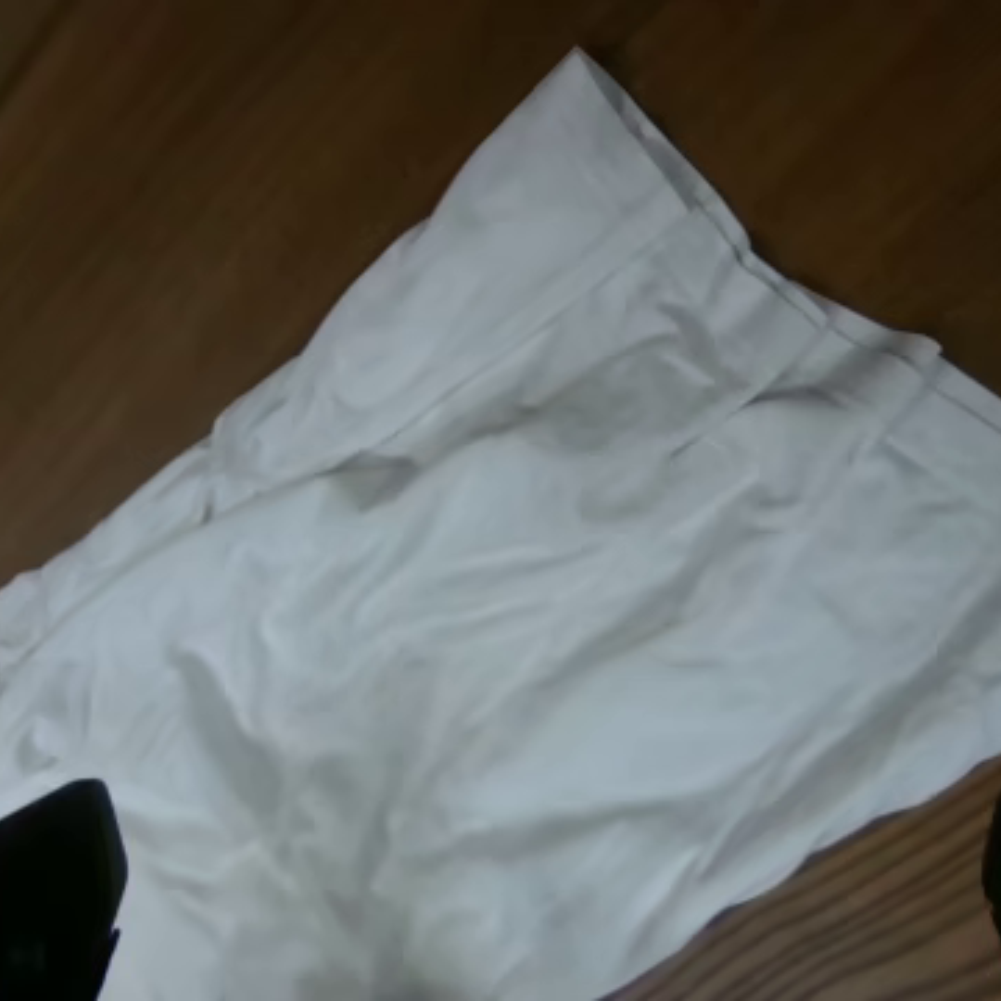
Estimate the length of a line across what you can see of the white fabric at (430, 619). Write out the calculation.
Actual size ≈ 32.9 cm
Edge pixels: (256, 387), (677, 947)
Size in the image = √((677 − 256)² + (947 − 387)²) = 701 px
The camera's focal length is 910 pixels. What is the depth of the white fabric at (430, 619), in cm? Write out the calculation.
Depth = focal length × actual size ÷ size in the image = 910 × 32.9 ÷ 701 = 42.7 cm
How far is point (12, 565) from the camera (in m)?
0.509
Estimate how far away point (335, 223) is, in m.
0.430
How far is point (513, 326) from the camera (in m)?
0.404
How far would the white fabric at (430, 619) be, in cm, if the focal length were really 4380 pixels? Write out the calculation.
Depth = focal length × actual size ÷ size in the image = 4380 × 32.9 ÷ 701 = 205.6 cm
